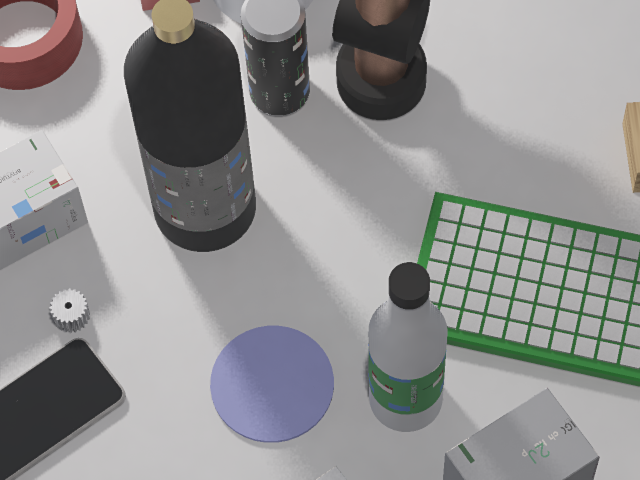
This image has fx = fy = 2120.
Camera distance of the gear at 70,310? A rough figure will do. Say it as you would aloud.
One hundred seventy-four centimetres.
Length of the straight line joining the gear at 70,310 and the bottle at 191,129? A rough figure will do. Say it as you would aloud.
Twenty-three centimetres.
Would point 10,244 be more than 100 centimetres from the camera in this shot?
Yes.
